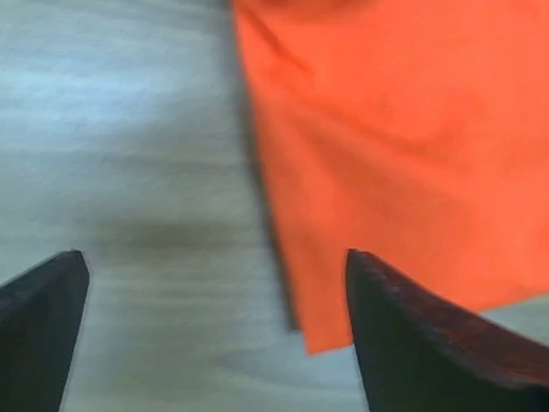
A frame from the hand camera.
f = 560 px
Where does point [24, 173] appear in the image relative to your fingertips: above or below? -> Above.
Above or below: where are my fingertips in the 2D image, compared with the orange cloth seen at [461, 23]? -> Below.
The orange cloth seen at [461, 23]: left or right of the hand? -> Right.
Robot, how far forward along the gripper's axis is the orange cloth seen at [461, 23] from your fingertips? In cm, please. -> Roughly 10.0 centimeters.
